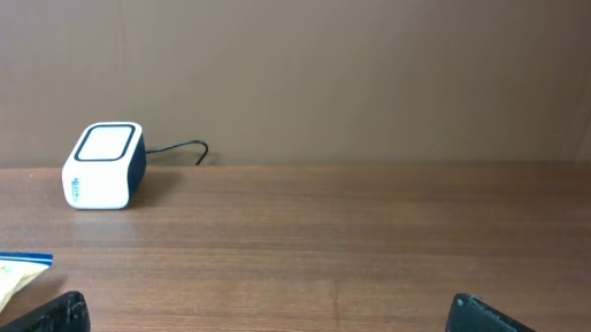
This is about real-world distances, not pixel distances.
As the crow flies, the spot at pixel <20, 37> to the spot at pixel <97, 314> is 45.7 centimeters.
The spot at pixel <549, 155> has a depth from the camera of 65.3 centimeters.
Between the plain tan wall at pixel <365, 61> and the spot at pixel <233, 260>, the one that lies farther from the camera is the plain tan wall at pixel <365, 61>.
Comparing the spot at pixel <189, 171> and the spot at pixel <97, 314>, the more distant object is the spot at pixel <189, 171>.
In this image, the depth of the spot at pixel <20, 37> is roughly 53.3 centimeters.
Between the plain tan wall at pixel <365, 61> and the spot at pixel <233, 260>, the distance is 35.8 centimeters.
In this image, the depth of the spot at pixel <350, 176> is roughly 58.7 centimeters.
